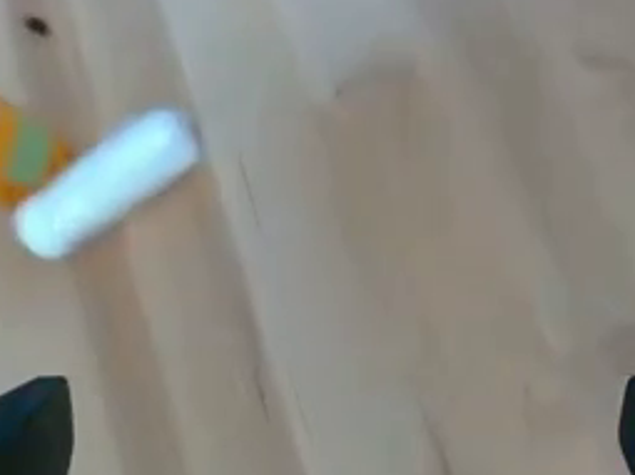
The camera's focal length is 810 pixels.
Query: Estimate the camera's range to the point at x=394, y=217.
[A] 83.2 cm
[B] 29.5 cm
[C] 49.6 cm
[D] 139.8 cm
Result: [B]
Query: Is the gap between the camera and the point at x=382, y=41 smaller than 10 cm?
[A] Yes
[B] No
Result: [B]
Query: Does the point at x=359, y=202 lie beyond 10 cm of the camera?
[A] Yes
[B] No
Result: [A]
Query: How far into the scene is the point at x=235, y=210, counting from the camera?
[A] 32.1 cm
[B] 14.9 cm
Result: [A]
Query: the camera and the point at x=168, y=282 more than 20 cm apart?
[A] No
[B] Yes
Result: [B]
